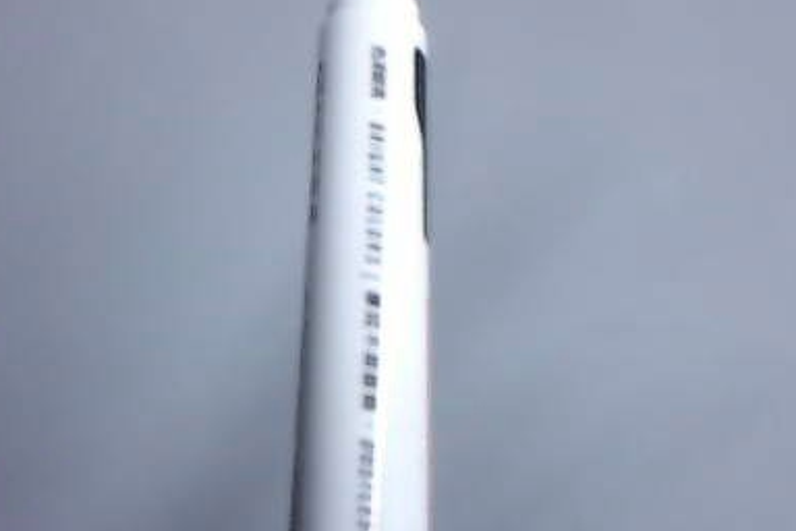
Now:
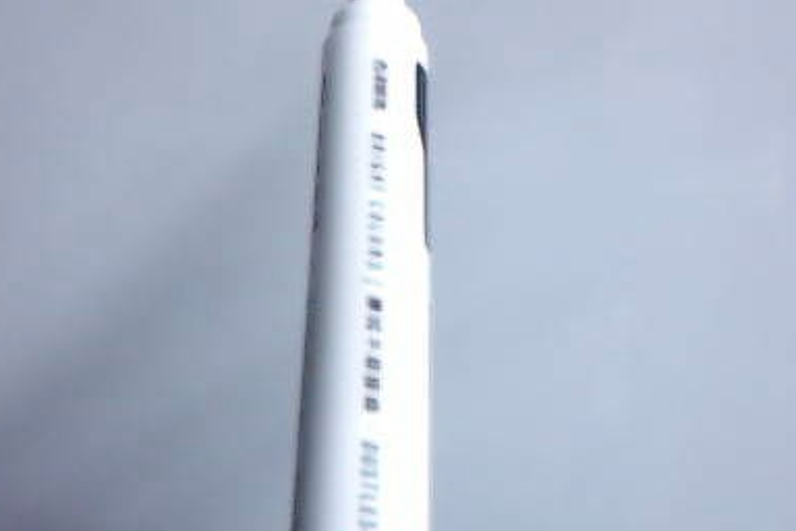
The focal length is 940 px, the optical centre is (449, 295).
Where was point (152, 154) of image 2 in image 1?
hidden
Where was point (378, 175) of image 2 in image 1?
moved
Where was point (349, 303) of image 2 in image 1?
moved
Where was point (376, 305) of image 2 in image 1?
moved
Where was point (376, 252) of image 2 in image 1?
moved
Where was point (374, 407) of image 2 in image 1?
moved
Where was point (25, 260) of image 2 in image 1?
out of view
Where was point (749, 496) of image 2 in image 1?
out of view
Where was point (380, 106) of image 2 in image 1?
moved
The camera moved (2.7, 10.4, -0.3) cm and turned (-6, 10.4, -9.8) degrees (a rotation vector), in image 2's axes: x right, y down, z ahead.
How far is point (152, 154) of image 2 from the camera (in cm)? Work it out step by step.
In image 1: hidden, so can't triangulate
Estimated depth ≈ 40.4 cm
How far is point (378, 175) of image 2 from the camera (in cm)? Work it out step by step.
In image 1: it moved, so can't triangulate
Estimated depth ≈ 11.2 cm
